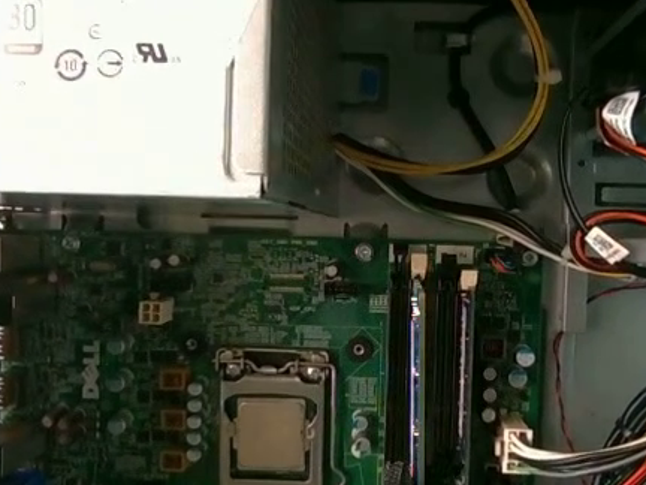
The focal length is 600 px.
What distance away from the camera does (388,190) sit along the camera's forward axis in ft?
0.83

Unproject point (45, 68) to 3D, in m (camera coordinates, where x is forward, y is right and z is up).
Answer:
(0.128, -0.057, 0.036)

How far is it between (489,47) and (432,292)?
0.375 feet

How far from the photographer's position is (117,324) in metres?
0.28

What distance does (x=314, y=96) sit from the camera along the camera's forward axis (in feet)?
0.64

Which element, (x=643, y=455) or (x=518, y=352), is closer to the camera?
(x=643, y=455)

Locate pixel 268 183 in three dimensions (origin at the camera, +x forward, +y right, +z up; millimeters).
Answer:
(125, -11, 12)

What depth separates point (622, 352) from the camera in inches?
10.36

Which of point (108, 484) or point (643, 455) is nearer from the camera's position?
point (643, 455)

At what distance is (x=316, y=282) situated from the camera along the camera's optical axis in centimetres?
26.5

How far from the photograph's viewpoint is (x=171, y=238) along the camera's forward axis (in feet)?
0.90

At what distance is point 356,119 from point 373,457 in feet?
0.50

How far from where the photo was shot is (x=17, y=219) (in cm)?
28.0

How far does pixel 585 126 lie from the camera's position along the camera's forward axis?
0.25 meters

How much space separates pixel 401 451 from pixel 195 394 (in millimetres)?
93

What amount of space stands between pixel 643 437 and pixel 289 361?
0.15m

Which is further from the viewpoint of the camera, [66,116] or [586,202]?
[586,202]
